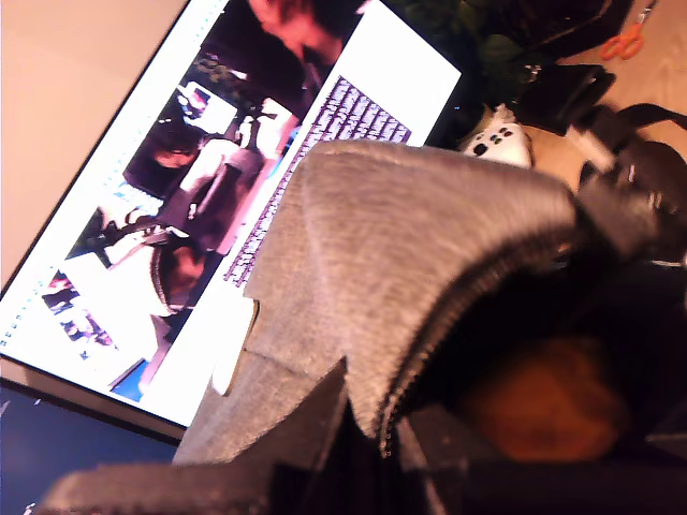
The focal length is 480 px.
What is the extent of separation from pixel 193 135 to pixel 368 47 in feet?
0.763

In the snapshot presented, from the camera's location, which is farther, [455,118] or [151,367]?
[455,118]

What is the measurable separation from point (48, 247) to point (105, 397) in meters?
0.157

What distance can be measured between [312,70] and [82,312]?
35.1cm

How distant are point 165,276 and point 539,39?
592 mm

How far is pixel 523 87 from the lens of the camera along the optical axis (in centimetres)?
69.9

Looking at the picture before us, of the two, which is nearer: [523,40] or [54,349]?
[54,349]

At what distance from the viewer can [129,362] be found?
1.618ft

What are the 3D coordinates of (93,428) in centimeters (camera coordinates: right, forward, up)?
(-25.4, 48.3, -16.4)

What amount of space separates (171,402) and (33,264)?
190 millimetres

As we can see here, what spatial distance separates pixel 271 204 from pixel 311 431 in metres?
0.470

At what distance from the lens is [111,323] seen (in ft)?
1.585

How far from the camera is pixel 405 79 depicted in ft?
1.966

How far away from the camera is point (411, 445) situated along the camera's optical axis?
8.6 cm

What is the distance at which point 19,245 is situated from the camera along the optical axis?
1.752 ft

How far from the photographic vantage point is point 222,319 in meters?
0.529

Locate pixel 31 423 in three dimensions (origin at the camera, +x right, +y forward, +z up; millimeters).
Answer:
(-299, 456, -150)

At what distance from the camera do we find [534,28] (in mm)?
684

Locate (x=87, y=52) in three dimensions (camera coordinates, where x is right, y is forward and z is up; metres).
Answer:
(-0.300, 0.554, 0.241)

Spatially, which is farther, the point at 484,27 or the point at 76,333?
the point at 484,27

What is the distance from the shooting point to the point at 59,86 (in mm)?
545
